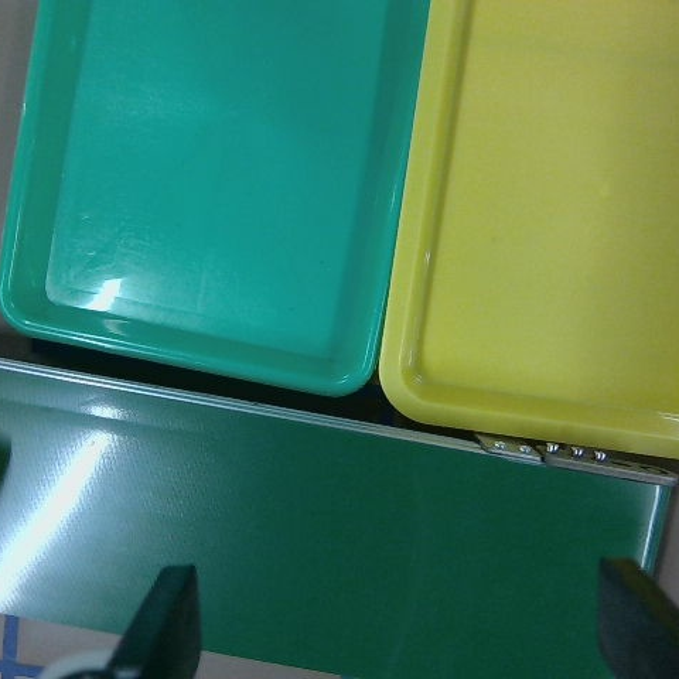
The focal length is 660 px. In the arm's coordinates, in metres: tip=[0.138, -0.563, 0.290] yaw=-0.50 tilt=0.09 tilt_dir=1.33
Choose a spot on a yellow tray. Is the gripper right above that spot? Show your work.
Yellow tray: at (592, 293)
Going straight down, the gripper lands at: (376, 428)
Gap right in the image ≈ 0.147 m
Gap up in the image ≈ 0.078 m
Image right, in the arm's axes = (cos(yaw), sin(yaw)) = (cos(-0.50), sin(-0.50)) = (0.878, -0.479)
Image up, in the arm's axes = (-sin(yaw), cos(yaw)) = (0.479, 0.878)
Move = gap right × image right + gap up × image up = 0.147 × (0.878, -0.479) + 0.078 × (0.479, 0.878) = (0.166, -0.002) m
Target = tip + move = (0.138, -0.563) + (0.166, -0.002) = (0.304, -0.565) m
Length of the move = √(0.166² + (-0.002)²) = 0.166 m
Lined up (within 0.02 m)? 0.166 ≥ 0.02, so no
